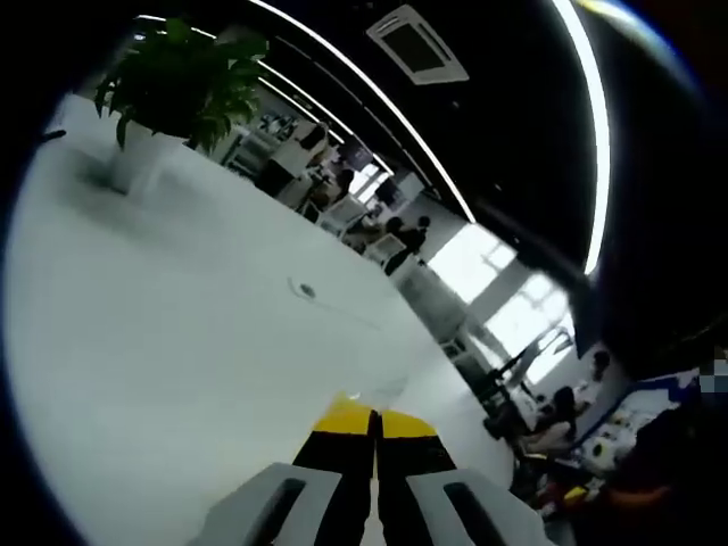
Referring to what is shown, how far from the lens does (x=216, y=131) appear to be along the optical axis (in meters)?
0.281

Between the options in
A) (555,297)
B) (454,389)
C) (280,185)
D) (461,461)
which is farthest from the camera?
(555,297)

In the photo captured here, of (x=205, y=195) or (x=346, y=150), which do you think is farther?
(x=346, y=150)

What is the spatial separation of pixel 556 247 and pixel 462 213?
9.205 feet

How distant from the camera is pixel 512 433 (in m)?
0.723

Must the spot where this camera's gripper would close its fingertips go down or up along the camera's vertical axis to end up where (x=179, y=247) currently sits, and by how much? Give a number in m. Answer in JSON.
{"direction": "up", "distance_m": 0.125}

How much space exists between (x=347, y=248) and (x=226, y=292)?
0.844 meters

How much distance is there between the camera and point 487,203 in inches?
163.98

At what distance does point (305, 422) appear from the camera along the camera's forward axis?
250 mm

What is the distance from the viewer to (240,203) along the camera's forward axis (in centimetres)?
56.8

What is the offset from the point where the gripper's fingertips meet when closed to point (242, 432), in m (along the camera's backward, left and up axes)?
(-0.055, 0.126, -0.082)

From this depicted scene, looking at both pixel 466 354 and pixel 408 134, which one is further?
pixel 408 134

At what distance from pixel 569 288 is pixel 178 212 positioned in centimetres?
530.2

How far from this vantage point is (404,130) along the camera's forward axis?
4.160 m

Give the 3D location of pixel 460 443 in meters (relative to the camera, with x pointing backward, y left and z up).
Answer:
(-0.464, -0.196, -0.345)

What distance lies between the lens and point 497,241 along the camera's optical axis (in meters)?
4.841

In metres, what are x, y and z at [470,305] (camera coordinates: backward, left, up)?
(-4.764, -1.960, -0.198)

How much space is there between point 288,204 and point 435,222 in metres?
4.233

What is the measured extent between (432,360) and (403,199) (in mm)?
3305

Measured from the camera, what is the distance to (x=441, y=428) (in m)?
0.467

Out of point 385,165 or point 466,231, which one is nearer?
point 466,231

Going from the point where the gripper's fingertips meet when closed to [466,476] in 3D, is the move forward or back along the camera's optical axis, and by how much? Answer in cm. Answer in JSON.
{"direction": "back", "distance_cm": 7.3}

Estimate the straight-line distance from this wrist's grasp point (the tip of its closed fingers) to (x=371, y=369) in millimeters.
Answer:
353

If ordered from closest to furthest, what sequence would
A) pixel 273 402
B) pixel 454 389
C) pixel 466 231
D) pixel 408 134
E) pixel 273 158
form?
pixel 273 402, pixel 454 389, pixel 273 158, pixel 408 134, pixel 466 231

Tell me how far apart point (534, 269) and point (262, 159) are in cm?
509.4

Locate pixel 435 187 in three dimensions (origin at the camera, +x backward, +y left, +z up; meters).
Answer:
(-5.650, -1.519, 2.812)

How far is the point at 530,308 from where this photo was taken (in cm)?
400.4
